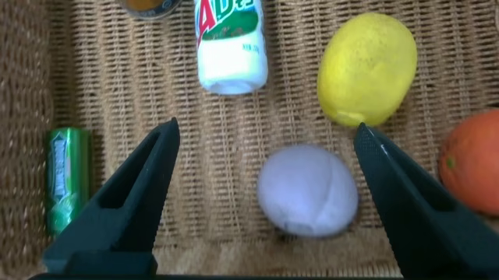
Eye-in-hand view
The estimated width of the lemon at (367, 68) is 5.9cm.
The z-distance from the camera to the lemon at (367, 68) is 15.7cm.
